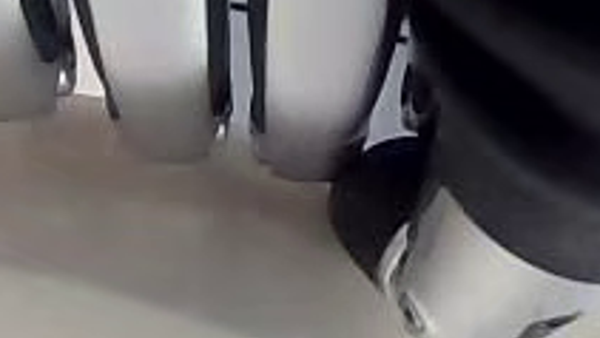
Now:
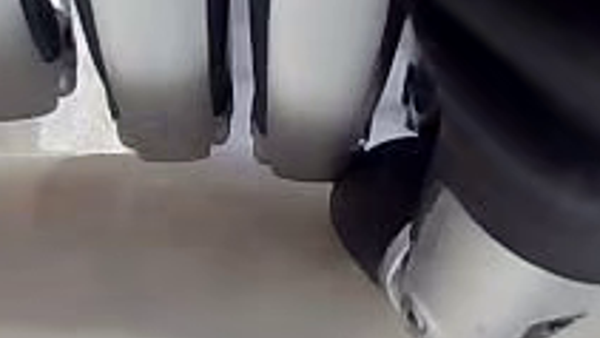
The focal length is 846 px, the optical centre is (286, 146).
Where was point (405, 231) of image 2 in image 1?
on the gripper
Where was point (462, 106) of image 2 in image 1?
on the gripper
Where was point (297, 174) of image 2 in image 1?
on the gripper
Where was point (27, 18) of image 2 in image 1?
on the gripper
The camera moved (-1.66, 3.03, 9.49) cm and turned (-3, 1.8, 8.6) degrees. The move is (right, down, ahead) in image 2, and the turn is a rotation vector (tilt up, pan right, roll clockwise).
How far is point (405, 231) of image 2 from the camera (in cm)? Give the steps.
Same point in image 1: it moves with the camera, so can't triangulate
Depth by eye ≈ 10.4 cm
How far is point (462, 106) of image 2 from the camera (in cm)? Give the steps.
Same point in image 1: it moves with the camera, so can't triangulate
Depth by eye ≈ 7.0 cm
